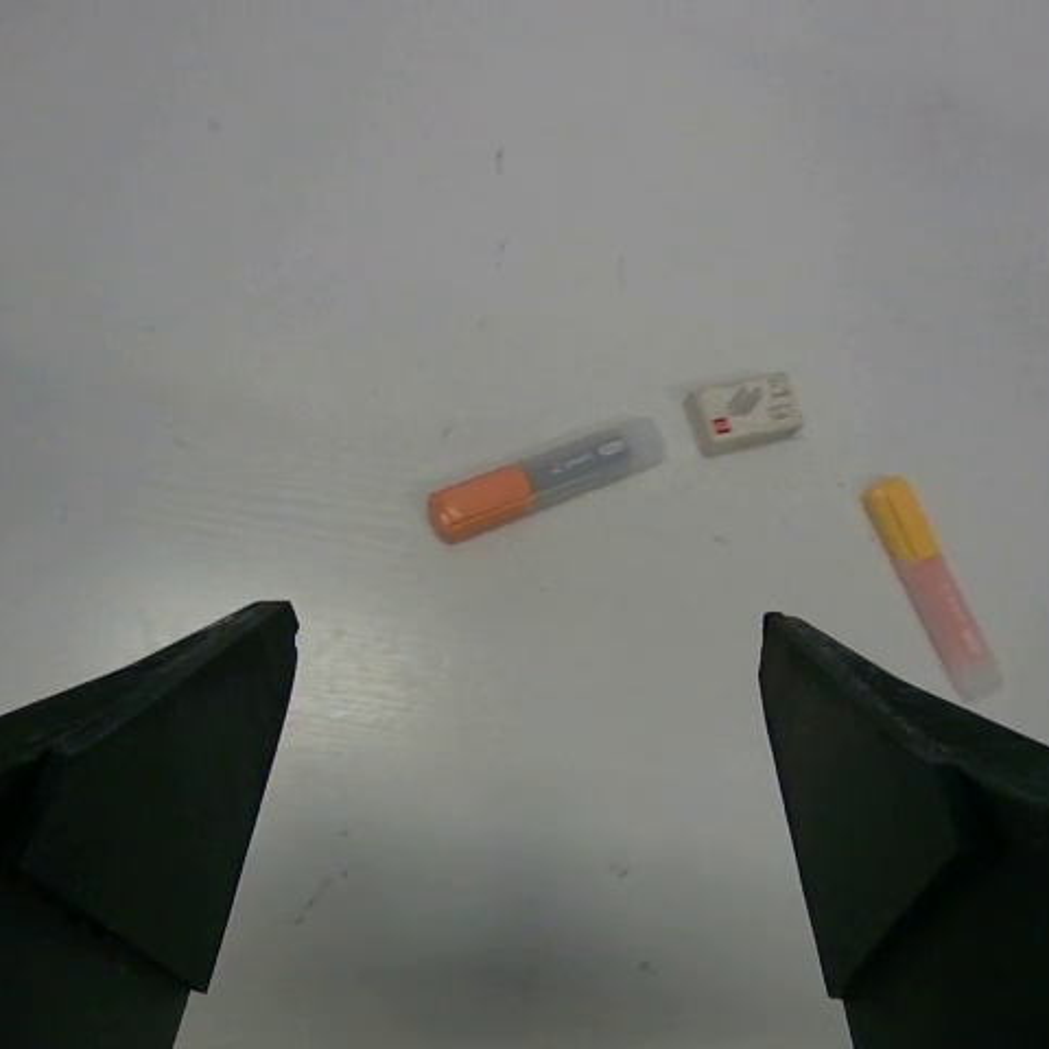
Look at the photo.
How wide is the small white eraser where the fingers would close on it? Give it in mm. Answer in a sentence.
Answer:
To grasp the small white eraser, the gripper must open about 32 mm.
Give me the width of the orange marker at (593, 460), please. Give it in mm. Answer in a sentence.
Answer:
To fit around the orange marker at (593, 460), the fingers should spread 26 mm.
